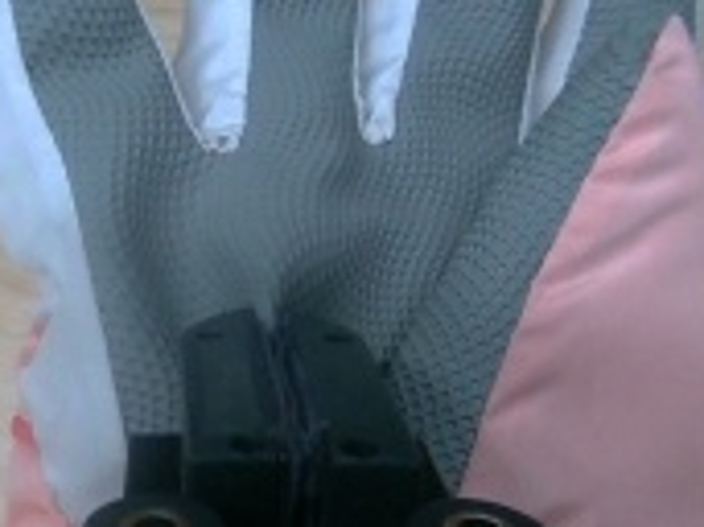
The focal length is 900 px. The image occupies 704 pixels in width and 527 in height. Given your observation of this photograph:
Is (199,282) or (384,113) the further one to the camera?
(384,113)

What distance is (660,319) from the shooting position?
0.13 metres

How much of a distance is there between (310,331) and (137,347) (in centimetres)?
2.3

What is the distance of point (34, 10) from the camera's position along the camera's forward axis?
0.399 ft

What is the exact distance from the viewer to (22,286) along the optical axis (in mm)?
269

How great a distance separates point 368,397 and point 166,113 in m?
0.06

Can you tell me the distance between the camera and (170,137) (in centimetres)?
13.2

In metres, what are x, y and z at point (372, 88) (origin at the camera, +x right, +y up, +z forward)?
(0.003, 0.028, 0.153)

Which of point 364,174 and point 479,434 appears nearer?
point 479,434

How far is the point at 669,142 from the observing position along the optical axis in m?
0.14

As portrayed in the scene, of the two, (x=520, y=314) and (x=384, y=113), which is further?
(x=384, y=113)

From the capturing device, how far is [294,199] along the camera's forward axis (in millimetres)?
135

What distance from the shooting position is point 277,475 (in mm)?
79

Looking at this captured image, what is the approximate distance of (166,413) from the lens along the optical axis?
0.11 meters

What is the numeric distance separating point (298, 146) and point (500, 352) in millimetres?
43

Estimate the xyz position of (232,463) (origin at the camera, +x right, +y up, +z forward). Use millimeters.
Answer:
(-11, -18, 78)

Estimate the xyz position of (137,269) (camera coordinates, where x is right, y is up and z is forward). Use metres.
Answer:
(-0.029, -0.001, 0.117)

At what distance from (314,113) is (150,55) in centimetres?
2.7

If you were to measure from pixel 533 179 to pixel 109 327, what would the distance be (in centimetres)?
6.5

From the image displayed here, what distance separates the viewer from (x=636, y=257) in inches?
5.11
